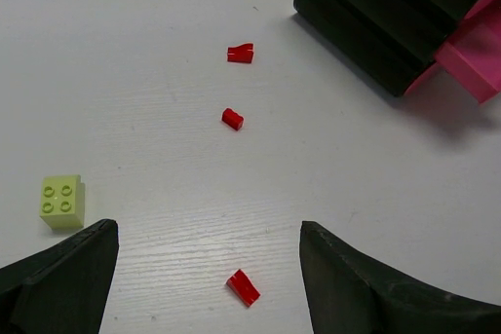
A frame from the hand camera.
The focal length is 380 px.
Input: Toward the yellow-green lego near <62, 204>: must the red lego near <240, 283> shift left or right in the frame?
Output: left
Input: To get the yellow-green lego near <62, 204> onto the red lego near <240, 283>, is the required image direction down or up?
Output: down
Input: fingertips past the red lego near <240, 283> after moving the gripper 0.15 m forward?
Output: Yes
